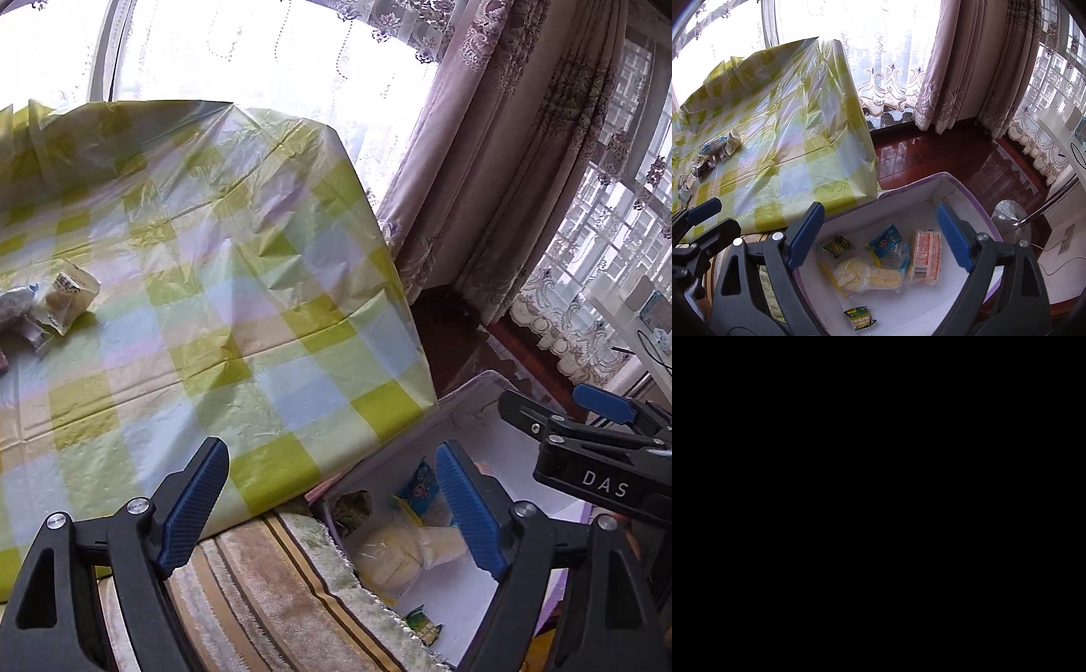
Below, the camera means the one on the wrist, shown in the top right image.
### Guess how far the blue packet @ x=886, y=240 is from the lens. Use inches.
10.9 in

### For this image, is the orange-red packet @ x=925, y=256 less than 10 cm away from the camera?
no

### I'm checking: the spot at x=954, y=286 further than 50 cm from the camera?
no

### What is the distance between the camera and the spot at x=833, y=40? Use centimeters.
27.3 cm

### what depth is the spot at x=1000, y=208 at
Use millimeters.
811 mm

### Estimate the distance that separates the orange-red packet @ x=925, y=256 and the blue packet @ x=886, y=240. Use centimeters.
8.0 cm

